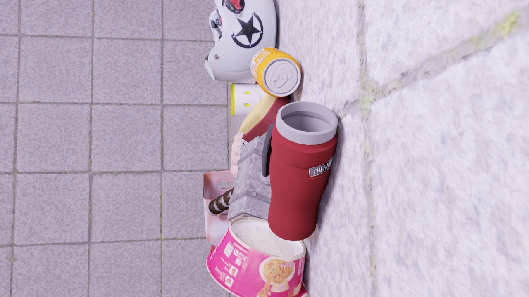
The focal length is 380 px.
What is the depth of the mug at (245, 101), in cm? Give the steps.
Edges: (230, 94), (265, 94)
Real span across the line of sight: about 8.8 cm
Apparent span = 265 - 230 = 35 px
Depth = focal length * real span / apparent span = 380 * 8.8 / 35 = 95.5 cm
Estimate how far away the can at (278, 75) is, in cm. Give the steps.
Edges: (251, 72), (301, 72)
Real span across the line of sight: about 9.5 cm
Apparent span = 301 - 251 = 50 px
Depth = focal length * real span / apparent span = 380 * 9.5 / 50 = 72.2 cm
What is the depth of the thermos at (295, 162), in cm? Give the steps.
Edges: (309, 101), (278, 236)
Real span across the line of sight: about 19.8 cm
Apparent span = sqrt((309 - 278)^2 + (236 - 101)^2) = 139 px
Depth = focal length * real span / apparent span = 380 * 19.8 / 139 = 54.1 cm
